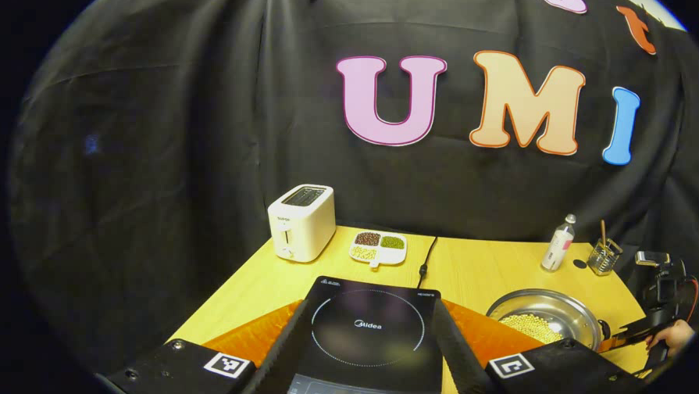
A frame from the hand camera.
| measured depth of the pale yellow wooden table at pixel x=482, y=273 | 22 inches |
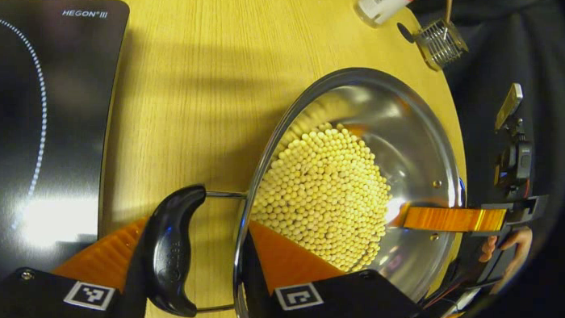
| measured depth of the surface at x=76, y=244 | 4 inches |
